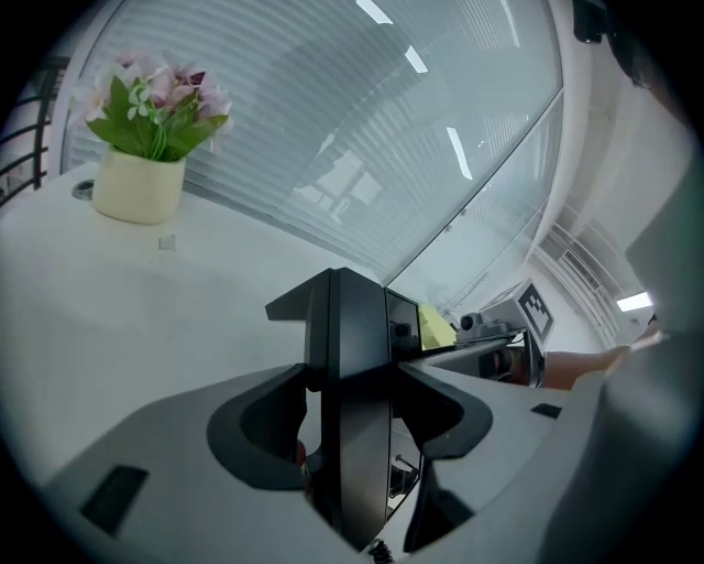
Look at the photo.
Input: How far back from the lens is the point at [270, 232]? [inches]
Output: 13 inches
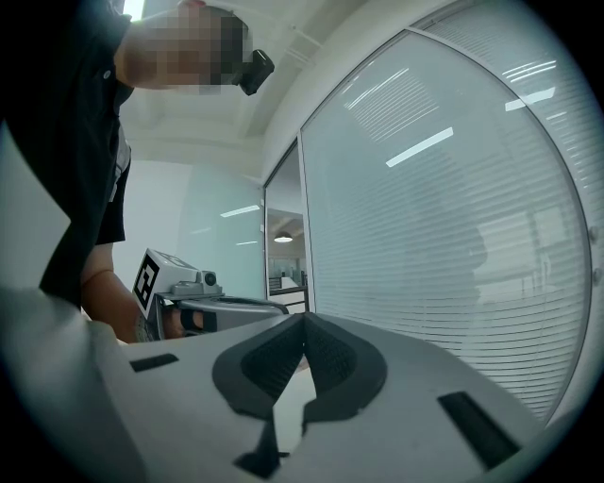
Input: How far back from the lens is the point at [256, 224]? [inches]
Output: 64 inches
